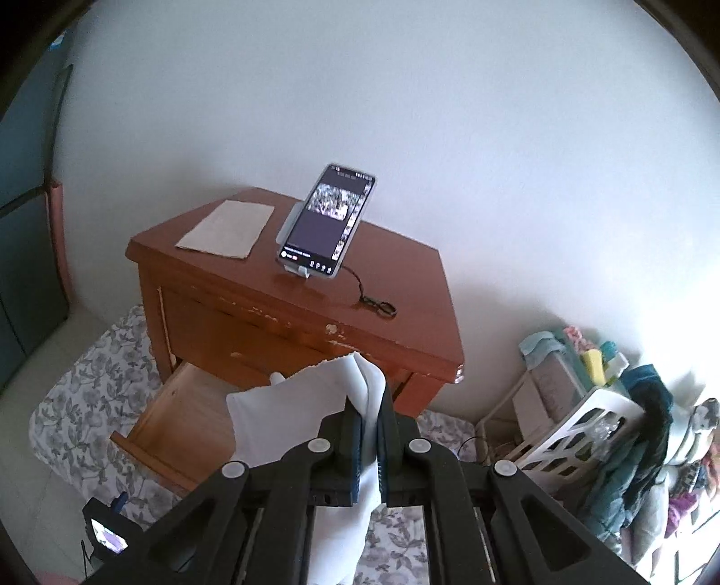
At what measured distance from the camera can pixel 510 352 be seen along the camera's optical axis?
726mm

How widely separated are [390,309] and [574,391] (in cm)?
51.2

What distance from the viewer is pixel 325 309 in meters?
0.296

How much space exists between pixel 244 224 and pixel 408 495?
44.0 cm

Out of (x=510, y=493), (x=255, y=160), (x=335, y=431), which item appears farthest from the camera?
(x=255, y=160)

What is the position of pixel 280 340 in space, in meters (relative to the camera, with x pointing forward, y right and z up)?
(0.343, -0.102, -0.060)

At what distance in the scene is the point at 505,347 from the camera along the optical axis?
72.4cm

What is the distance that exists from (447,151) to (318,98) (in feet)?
1.024

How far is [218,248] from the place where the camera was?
332 mm

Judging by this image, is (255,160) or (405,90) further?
(255,160)

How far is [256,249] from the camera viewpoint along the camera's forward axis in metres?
0.360

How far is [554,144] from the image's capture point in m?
0.464

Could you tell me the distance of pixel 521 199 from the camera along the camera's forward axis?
54.4 centimetres

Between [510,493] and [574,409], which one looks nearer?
[510,493]

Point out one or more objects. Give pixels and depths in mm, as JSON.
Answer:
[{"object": "open drawer", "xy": [178, 424], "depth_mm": 392}]

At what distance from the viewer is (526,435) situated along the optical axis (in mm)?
612

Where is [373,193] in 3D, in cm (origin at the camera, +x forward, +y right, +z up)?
(60.4, 3.1, 22.6)

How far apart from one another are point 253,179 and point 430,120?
17.54 inches
